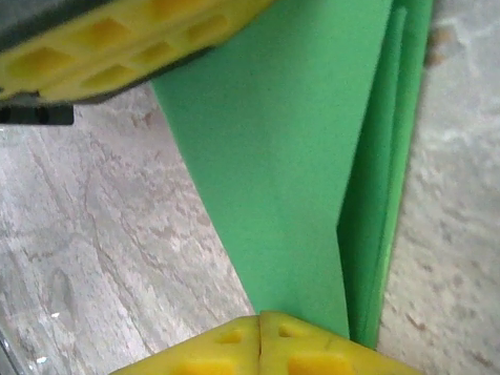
hand move to the green paper located at x=270, y=113: Right by 0.1 inches, then up by 1.9 inches, then forward by 0.6 inches
